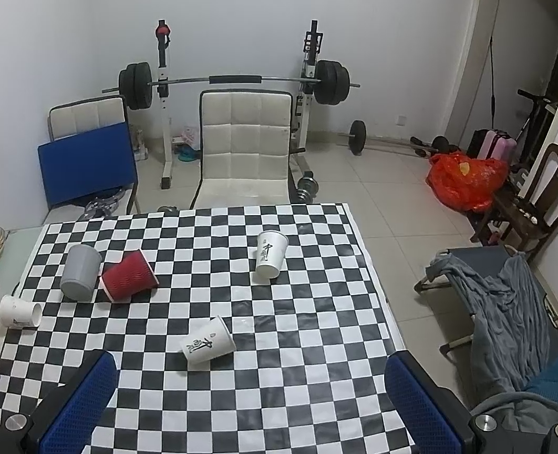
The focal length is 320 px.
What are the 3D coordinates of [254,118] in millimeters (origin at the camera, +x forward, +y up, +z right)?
(1393, 485, -102)

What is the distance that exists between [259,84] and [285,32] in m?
0.460

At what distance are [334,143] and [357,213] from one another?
3.278 feet

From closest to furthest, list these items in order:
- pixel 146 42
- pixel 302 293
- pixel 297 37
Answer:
pixel 302 293, pixel 146 42, pixel 297 37

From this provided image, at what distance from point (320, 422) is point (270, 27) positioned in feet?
7.770

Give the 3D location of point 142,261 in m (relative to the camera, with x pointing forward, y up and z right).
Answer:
(0.631, -0.068, -0.284)

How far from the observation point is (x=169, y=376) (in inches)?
21.16

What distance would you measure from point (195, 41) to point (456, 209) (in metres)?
2.316

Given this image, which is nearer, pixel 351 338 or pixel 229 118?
pixel 351 338

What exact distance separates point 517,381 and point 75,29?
9.590 feet

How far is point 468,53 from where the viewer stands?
2.331m

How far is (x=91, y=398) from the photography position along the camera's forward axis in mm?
82

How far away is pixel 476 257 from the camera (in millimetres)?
1562

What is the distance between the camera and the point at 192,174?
232.8 centimetres

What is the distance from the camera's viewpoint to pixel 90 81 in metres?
1.766

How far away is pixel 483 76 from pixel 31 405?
3.769 m

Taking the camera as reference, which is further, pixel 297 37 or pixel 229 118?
pixel 297 37

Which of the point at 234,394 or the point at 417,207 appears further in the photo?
the point at 417,207

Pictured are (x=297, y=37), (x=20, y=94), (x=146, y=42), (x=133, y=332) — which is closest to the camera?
(x=133, y=332)

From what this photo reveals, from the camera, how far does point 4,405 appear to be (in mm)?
403

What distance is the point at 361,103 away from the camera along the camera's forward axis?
2640 mm

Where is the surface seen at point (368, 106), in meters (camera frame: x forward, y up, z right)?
(2.677, 1.075, 0.799)

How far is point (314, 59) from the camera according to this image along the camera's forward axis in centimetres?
207.4
